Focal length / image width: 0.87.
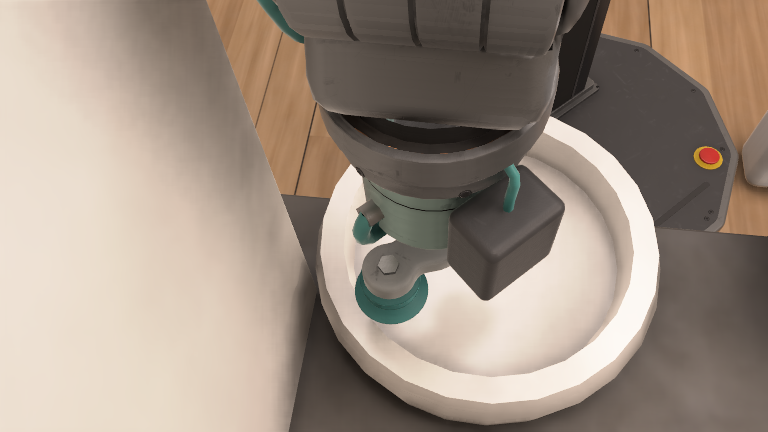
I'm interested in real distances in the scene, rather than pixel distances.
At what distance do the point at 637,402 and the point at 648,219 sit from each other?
0.093 meters

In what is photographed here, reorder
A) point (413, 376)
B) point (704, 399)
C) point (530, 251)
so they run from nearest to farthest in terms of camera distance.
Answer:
point (530, 251), point (413, 376), point (704, 399)

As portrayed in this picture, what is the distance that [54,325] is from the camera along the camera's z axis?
5.39 inches

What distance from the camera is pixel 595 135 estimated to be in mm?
1199

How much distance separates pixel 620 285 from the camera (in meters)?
0.340

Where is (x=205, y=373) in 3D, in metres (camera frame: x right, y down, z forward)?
(-0.059, 0.052, 0.222)

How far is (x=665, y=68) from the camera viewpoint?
126.3 centimetres

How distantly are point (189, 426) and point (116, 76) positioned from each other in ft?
0.379

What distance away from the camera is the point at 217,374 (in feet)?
0.767

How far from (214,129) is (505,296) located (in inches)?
7.71

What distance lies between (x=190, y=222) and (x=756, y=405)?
0.965ft

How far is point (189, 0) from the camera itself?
0.185m

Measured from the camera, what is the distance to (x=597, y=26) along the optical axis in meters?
1.080

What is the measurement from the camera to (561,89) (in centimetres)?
116.4

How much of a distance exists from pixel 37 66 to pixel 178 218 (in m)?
0.072

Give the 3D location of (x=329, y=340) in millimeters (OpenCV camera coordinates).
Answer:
(-30, 68, 367)

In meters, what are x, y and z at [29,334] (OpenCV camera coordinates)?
(-0.068, 0.023, 0.129)

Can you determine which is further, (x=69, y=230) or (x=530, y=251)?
(x=530, y=251)

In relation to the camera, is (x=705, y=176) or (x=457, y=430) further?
(x=705, y=176)

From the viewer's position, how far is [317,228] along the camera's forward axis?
40.2 cm

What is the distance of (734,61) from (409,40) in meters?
1.689

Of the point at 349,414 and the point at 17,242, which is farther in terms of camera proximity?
the point at 349,414

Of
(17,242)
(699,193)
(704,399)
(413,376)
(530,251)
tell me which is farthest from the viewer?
(699,193)
